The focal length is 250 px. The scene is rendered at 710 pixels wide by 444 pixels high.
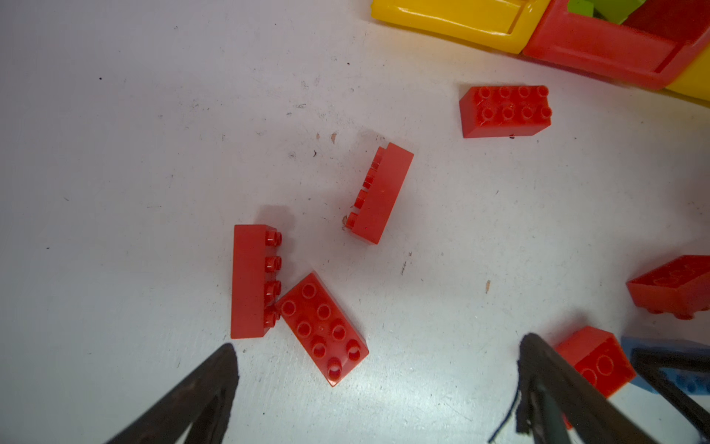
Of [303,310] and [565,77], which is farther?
[565,77]

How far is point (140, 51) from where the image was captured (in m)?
0.193

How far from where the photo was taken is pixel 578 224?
0.209 m

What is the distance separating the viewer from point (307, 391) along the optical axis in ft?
0.582

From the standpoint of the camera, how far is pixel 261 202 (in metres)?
0.189

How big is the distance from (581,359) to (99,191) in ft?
1.184

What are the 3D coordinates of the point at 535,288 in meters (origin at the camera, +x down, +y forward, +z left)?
(0.053, 0.200, -0.144)

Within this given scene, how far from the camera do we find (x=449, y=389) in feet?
0.610

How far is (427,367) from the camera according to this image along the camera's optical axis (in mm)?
186

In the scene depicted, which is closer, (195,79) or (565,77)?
(195,79)

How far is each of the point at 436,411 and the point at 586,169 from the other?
0.225 meters

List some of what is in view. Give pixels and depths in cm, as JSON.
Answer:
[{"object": "white table", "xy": [115, 154], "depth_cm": 18.3}]

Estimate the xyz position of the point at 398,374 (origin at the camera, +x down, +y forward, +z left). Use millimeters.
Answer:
(108, 184, -31)

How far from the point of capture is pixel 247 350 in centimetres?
17.7

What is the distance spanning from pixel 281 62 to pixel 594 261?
30.1 cm

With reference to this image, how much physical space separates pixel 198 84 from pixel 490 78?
24.2 cm

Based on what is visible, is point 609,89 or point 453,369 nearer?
point 453,369

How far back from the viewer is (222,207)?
186 millimetres
